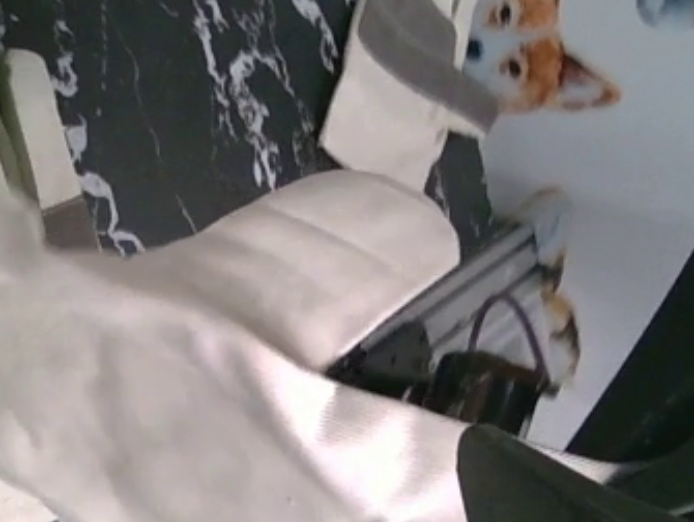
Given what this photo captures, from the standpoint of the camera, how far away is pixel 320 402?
20.0 cm

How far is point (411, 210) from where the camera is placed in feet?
0.755

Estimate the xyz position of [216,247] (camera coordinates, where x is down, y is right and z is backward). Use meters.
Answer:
(-0.004, -0.035, -0.219)

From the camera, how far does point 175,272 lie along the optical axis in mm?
216

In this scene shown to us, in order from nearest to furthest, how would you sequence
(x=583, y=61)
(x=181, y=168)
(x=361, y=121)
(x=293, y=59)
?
1. (x=181, y=168)
2. (x=293, y=59)
3. (x=361, y=121)
4. (x=583, y=61)

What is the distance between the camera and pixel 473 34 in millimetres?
799

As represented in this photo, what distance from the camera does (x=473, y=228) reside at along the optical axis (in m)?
0.747

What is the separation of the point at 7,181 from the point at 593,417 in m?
0.302

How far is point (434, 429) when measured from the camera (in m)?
0.209

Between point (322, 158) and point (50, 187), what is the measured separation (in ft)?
0.745

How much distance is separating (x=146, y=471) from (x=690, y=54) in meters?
0.607

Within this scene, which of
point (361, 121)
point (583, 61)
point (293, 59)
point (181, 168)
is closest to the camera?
point (181, 168)

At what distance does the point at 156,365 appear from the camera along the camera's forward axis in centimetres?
21.4

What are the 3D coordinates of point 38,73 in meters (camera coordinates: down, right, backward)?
(-0.098, -0.159, -0.411)

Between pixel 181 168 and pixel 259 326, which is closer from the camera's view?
pixel 259 326

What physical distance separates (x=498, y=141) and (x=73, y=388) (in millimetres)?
646

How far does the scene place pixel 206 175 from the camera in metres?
0.512

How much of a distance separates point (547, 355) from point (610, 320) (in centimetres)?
7.2

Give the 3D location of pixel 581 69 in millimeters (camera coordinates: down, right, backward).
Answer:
(-162, 196, -750)

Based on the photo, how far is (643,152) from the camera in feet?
2.438

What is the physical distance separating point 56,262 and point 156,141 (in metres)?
0.265

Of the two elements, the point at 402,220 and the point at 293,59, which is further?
the point at 293,59

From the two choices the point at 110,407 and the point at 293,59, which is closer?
the point at 110,407
